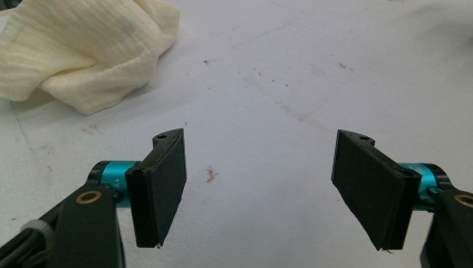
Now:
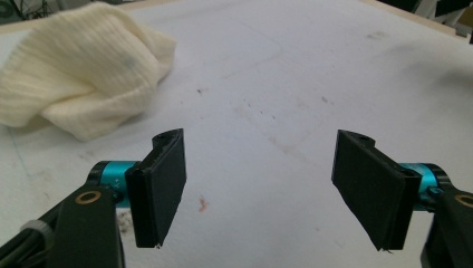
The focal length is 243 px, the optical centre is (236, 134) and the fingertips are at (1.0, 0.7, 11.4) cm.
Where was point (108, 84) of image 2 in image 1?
[108, 54]
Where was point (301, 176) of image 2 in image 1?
[318, 145]
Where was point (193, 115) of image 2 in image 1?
[200, 86]
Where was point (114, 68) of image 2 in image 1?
[113, 36]
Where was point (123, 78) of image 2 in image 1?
[123, 46]
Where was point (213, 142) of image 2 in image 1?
[222, 112]
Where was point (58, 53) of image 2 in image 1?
[54, 21]
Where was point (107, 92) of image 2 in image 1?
[108, 62]
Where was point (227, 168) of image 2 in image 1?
[236, 137]
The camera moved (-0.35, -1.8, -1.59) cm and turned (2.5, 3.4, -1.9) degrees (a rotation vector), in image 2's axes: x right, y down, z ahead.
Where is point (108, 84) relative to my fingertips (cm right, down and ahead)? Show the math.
Same point in image 1: (108, 54)
Lens distortion: small
Corrected for the turn = (108, 54) rotated by (-2.5, -3.4, 1.9) degrees = (94, 59)
Disparity in y = 59 − 84 = -25 px
Pixels from centre = 59 − 134 = -75 px
Depth = (focal length × move down − pixels from centre × move ahead) / disparity = (243 × (-1.8) − (-75) × (-1.59)) / (-25) = (-437.4 − 119.25) / (-25) = -556.65 / (-25) = 22.3 cm
Right of the camera ≈ -12.0 cm
Down from the camera ≈ -4.6 cm
From the fingertips = (right, down, depth) − fingertips = (-12.0, -4.6, 22.3) − (1.0, 0.7, 11.4) = (-13.0, -5.3, 10.9) cm
Would the fingertips close on that exact spot? no
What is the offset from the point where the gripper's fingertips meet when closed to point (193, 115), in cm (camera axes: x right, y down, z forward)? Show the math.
Same point in image 1: (200, 86)
Lens distortion: small
Corrected for the turn = (200, 86) rotated by (-2.5, -3.4, 1.9) degrees = (187, 95)
Disparity in y = 95 − 115 = -20 px
Pixels from centre = 95 − 134 = -39 px
Depth = (focal length × move down − pixels from centre × move ahead) / disparity = (243 × (-1.8) − (-39) × (-1.59)) / (-20) = (-437.4 − 62.01) / (-20) = -499.41 / (-20) = 25.0 cm
Right of the camera = (x − centre x) × depth / focal length = (193 − 236) × 25.0 / 243 = -4.4 cm
Down from the camera = (y − centre y) × depth / focal length = (115 − 134) × 25.0 / 243 = -2.0 cm
From the fingertips = (right, down, depth) − fingertips = (-4.4, -2.0, 25.0) − (1.0, 0.7, 11.4) = (-5.4, -2.7, 13.6) cm
Would the fingertips close on that exact spot? no
